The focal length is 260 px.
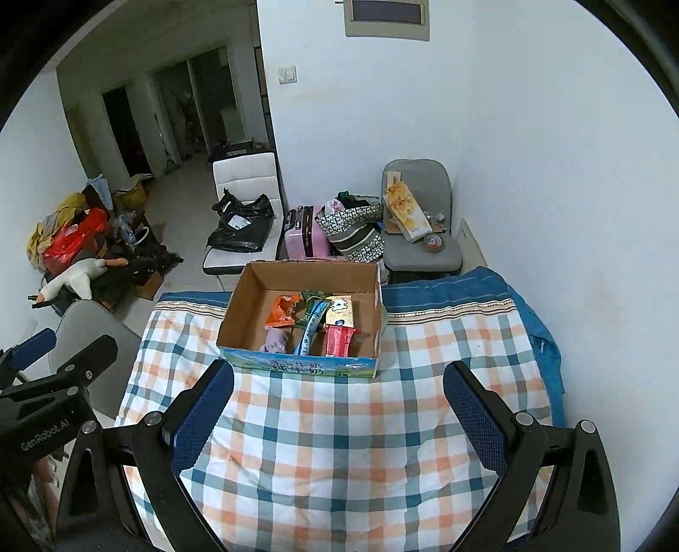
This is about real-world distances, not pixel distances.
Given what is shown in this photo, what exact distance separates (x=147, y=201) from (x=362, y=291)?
11.472 ft

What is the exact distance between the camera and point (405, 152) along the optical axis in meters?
1.168

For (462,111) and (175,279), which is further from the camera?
(175,279)

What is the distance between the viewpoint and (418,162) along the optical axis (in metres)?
1.169

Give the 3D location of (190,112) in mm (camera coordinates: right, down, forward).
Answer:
(-2351, -2825, 3082)

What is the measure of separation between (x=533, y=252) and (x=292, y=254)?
42.87 inches

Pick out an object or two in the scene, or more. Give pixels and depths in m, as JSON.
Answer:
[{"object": "checked tablecloth", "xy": [339, 446], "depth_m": 0.436}, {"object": "red packet", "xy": [338, 340], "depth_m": 0.542}, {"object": "yellow packet", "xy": [339, 312], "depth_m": 0.587}, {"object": "open cardboard box", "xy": [241, 306], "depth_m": 0.606}, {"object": "blue tube", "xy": [309, 329], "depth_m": 0.561}, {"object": "orange packet", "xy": [281, 312], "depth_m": 0.602}]

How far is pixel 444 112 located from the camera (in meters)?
0.974

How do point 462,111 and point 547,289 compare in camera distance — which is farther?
point 462,111

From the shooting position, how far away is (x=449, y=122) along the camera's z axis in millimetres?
1003

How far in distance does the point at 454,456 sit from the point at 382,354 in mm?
276

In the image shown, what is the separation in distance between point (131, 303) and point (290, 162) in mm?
1559

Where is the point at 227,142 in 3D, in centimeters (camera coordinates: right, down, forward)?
(-170.5, -227.7, 342.9)

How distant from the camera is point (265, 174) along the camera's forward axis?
128.3 cm

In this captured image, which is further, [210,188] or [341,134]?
[210,188]

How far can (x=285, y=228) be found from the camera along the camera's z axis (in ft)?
4.440

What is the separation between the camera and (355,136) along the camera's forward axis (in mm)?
1139

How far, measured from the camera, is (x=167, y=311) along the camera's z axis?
2.194ft
